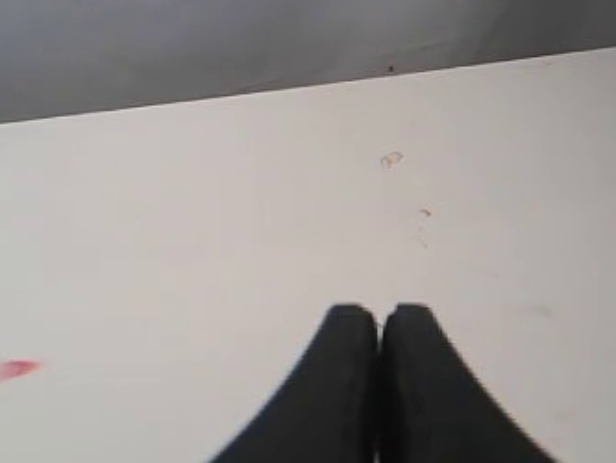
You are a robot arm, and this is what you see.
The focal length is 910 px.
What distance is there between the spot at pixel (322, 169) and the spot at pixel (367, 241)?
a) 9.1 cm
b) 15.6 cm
a)
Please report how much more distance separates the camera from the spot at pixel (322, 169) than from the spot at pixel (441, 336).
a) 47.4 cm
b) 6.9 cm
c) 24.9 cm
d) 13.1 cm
a)
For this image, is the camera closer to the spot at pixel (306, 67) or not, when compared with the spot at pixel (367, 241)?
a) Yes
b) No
b)
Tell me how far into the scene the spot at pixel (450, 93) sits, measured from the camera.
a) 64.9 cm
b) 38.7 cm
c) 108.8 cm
a)
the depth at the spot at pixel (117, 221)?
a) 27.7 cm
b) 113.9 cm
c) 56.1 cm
c)
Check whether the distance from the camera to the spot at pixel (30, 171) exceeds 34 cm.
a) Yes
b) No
a)
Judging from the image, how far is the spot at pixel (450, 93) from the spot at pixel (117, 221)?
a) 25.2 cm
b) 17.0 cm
a)
